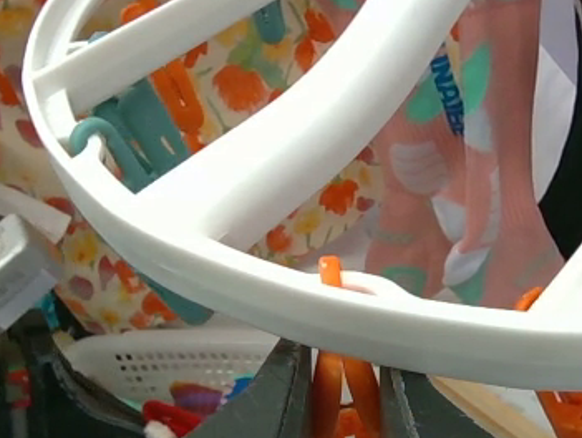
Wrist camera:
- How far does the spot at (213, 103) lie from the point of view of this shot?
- The depth of the spot at (213, 103) is 0.537 m.
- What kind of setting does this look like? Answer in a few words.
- A cluttered laundry-drying area
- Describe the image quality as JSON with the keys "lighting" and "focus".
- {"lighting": "bright enough to see clearly, with darker areas near the bottom", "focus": "slightly soft"}
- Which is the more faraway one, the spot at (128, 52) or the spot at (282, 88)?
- Checking the spot at (128, 52) against the spot at (282, 88), the farther from the camera turns out to be the spot at (282, 88).
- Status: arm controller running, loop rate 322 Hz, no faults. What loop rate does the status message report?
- 322 Hz
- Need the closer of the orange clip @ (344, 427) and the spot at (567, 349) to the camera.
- Of the orange clip @ (344, 427) and the spot at (567, 349), nearest the camera position is the spot at (567, 349).
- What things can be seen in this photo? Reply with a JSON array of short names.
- ["white plastic hanging rack", "orange clips", "teal clips", "floral fabric", "pink patterned socks", "white plastic basket", "dark gripper fingers"]
